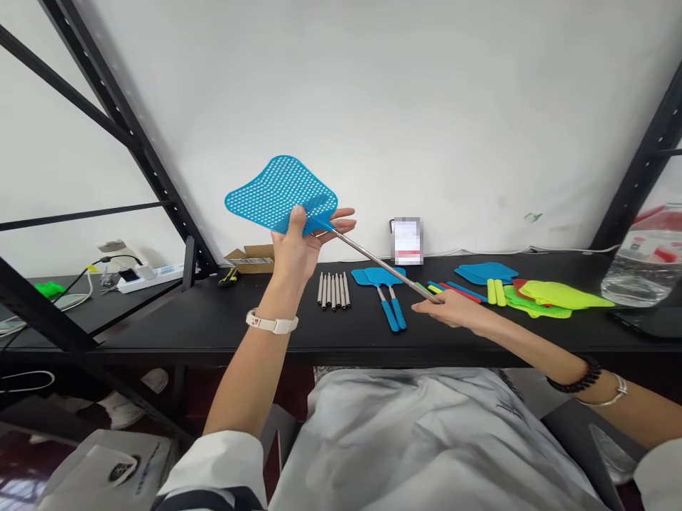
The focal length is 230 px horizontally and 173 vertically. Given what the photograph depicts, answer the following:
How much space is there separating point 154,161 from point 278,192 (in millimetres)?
567

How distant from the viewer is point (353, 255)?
643mm

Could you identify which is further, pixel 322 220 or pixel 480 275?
pixel 480 275

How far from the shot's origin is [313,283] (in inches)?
22.85

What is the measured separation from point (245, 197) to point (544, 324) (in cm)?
49.7

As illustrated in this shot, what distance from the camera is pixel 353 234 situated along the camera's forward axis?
651mm

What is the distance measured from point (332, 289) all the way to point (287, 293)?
287mm

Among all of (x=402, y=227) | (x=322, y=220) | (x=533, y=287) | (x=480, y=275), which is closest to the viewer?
(x=322, y=220)

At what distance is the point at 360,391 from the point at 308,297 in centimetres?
25.4

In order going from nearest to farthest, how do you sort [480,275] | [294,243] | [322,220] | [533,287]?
[294,243] → [322,220] → [533,287] → [480,275]

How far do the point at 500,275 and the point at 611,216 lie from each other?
37.6 cm

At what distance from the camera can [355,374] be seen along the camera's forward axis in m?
0.475

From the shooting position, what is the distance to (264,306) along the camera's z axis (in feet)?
0.809

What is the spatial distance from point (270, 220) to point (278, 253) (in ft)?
0.164

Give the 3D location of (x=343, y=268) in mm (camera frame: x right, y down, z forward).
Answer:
(8, 49, 639)

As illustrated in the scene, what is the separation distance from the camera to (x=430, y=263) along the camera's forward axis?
2.090ft

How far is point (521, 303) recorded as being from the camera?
0.391 metres

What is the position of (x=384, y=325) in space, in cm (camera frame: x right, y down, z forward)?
(7.5, 16.3, 39.2)

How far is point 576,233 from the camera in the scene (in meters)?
0.594

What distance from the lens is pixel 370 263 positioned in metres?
0.646

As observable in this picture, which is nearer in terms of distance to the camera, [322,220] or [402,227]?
[322,220]

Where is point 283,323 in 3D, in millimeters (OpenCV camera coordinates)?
(-60, 95, 238)

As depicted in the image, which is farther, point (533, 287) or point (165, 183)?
point (165, 183)
